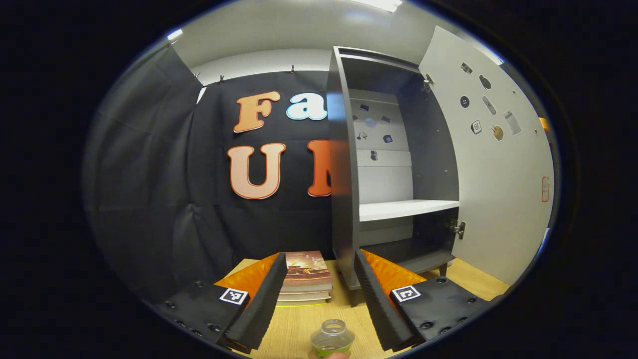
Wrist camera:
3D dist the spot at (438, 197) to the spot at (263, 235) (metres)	0.80
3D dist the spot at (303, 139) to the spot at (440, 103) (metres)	0.64
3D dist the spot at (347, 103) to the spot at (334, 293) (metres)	0.67
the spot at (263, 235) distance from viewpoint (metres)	0.73
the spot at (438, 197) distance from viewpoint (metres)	0.45
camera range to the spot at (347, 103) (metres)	0.33
